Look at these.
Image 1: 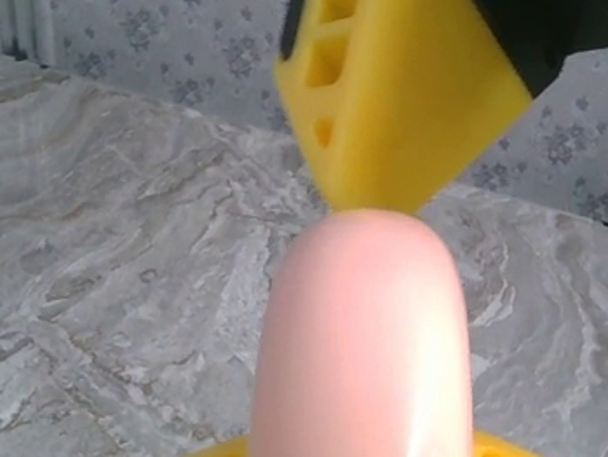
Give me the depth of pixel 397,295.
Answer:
Estimated at 6.3 centimetres.
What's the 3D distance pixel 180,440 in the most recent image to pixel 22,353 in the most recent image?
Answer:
The distance is about 11.5 centimetres.
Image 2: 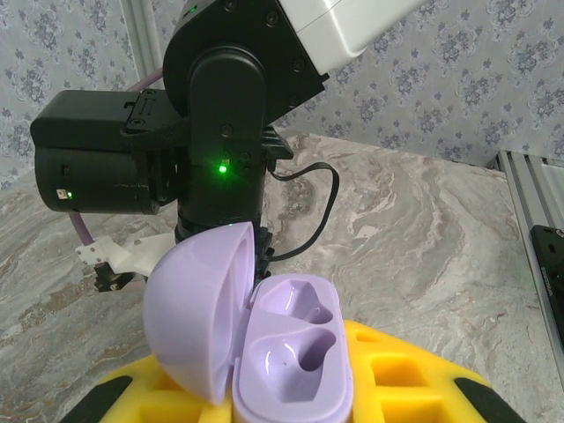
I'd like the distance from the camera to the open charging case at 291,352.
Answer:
Roughly 6.7 centimetres.
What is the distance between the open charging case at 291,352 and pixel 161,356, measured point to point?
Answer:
roughly 2.4 centimetres
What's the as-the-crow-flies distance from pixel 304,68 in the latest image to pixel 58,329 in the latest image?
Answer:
About 34.1 centimetres apart.
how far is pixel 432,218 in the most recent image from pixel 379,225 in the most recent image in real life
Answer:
Looks like 7.9 centimetres.
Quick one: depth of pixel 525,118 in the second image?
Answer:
Close to 58.3 centimetres.
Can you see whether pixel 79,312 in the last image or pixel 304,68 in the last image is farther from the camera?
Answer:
That's pixel 79,312 in the last image.
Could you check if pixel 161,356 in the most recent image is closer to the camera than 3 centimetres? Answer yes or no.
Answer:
no
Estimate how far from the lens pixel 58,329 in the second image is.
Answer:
Somewhere near 33.6 centimetres.
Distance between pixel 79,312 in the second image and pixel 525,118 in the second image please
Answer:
Approximately 71.5 centimetres.
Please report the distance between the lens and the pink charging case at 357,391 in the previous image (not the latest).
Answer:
5.9 centimetres from the camera.
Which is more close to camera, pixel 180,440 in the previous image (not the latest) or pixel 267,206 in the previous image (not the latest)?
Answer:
pixel 180,440 in the previous image (not the latest)
